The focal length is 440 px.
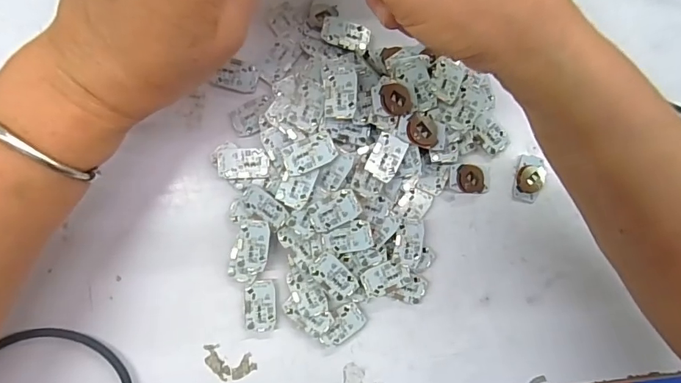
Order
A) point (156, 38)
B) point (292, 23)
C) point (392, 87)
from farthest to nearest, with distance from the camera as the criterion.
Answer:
point (292, 23), point (392, 87), point (156, 38)

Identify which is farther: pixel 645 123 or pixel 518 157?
pixel 518 157

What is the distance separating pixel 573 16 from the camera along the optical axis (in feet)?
0.57

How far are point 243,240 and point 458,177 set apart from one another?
0.451ft

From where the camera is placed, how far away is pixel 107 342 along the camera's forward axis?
259 mm

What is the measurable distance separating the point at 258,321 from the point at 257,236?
5.1 cm

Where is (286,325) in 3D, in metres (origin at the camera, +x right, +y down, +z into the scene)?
(-0.033, 0.082, 0.272)

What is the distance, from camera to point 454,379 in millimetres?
284

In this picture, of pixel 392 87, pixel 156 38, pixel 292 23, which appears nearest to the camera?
pixel 156 38

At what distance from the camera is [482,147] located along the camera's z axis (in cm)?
28.9

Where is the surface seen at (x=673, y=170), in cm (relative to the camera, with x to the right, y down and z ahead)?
(14.0, -0.9, 18.7)

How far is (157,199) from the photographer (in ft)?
0.89

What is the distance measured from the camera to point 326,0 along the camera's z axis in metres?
0.28

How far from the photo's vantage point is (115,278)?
0.26m

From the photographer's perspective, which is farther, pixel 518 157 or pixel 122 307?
pixel 518 157

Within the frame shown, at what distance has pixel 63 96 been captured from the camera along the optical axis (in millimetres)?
186

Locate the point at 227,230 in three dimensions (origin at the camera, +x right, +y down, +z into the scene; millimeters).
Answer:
(-69, 23, 270)

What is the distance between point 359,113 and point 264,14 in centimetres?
8.9

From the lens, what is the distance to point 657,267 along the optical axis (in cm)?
21.0

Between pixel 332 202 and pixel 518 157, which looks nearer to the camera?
pixel 332 202

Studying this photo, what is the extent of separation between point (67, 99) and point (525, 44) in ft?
0.61

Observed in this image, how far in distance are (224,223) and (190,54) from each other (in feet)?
0.37

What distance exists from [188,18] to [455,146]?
0.548 ft
